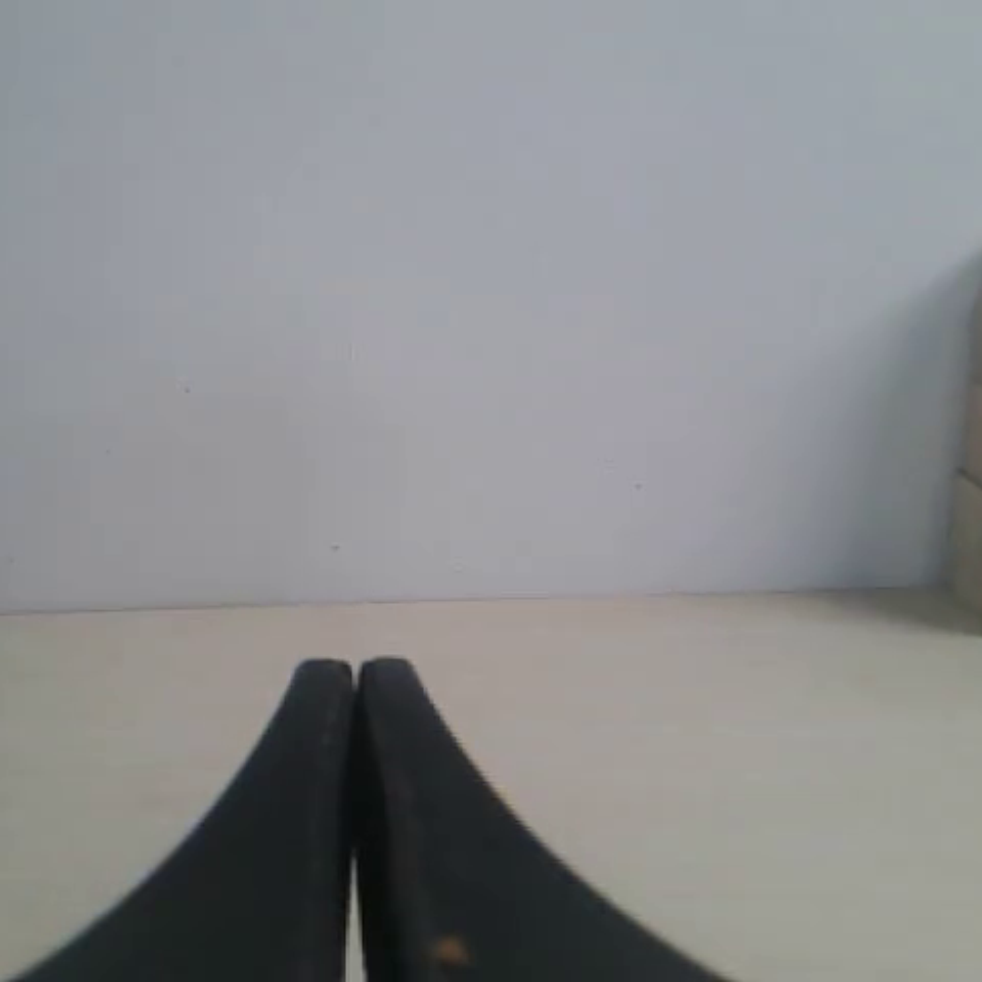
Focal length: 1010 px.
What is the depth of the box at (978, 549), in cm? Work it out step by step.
Actual span: about 7.8 cm
Endpoints: (978, 485), (978, 612)
Span in the image = 612 - 485 = 127 px
Distance = focal length * actual span / span in the image = 1010 * 7.8 / 127 = 62.0 cm
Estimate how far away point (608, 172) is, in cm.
60.9
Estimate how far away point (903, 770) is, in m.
0.49
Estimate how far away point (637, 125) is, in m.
0.60
